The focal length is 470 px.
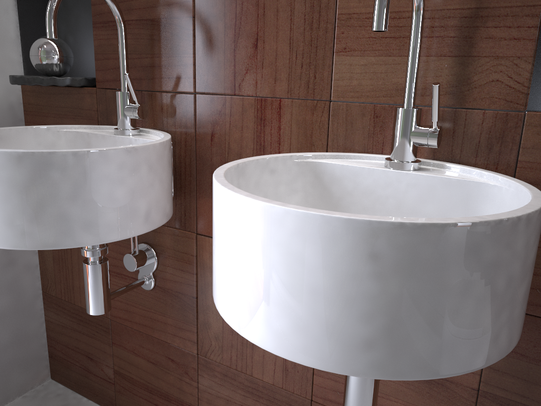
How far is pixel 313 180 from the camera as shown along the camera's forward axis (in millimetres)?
806

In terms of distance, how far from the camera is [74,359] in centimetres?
146

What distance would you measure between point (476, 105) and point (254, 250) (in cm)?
46

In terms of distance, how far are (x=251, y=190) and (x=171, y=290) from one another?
536 millimetres

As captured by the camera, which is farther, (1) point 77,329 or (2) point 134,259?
(1) point 77,329

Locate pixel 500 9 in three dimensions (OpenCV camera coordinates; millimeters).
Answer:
(337, -283, 687)

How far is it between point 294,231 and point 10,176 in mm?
527

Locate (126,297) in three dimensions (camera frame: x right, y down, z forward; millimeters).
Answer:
(-389, 256, 1265)

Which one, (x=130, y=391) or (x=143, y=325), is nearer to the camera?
(x=143, y=325)

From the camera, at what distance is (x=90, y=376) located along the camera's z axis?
1436 mm

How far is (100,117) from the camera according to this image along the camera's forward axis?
1176 mm

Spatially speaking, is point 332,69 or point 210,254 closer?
point 332,69

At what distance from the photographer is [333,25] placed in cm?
82

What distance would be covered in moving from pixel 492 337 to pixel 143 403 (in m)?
1.11

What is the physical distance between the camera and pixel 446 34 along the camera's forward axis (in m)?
0.73

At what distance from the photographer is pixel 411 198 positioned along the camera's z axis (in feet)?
2.40

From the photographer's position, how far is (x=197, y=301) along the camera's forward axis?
113 cm

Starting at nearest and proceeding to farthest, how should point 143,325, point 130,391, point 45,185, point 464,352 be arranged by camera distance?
point 464,352 → point 45,185 → point 143,325 → point 130,391

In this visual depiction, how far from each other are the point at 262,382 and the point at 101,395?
2.07 ft

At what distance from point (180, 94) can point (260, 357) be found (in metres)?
0.61

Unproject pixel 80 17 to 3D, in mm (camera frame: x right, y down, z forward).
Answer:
(-529, -517, 1304)

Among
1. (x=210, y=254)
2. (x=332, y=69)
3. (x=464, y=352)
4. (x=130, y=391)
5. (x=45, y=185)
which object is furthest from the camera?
(x=130, y=391)

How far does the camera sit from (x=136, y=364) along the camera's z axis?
131 cm
